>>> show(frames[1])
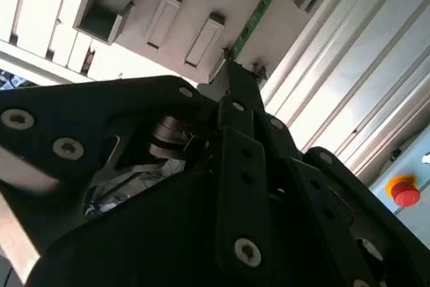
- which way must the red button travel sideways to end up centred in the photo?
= left
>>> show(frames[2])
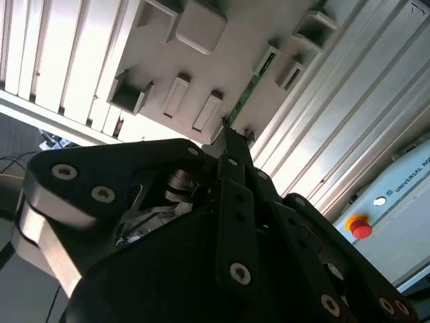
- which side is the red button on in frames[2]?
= right
